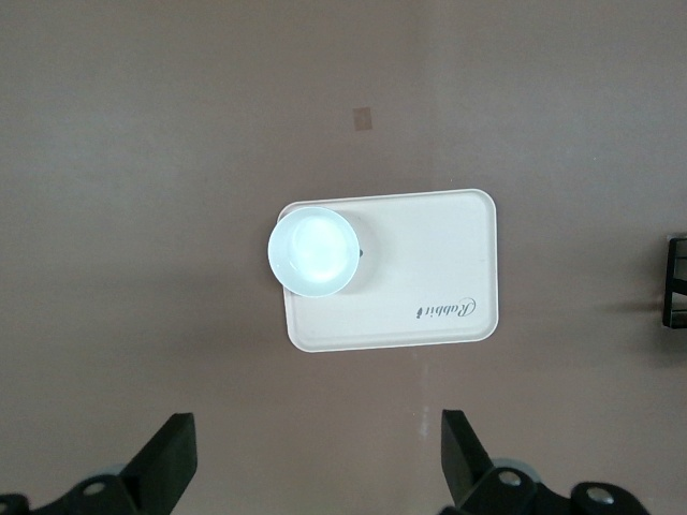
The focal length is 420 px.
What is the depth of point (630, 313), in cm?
60.1
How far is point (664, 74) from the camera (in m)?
0.551
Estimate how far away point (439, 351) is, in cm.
61.3
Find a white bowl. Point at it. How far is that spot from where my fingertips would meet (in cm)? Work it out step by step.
Where the fingertips would meet: at (320, 419), depth: about 16.4 cm
White bowl: at (313, 249), depth: about 57.7 cm
Ahead = object depth - fingertip depth = 57.7 - 16.4 = 41.3 cm
Right of the fingertips: about -3.5 cm
Down from the fingertips: about -8.0 cm
Straight-line distance = sqrt(ahead^2 + right^2 + down^2) = sqrt(41.3^2 + (-3.5)^2 + (-8.0)^2) = 42.2 cm
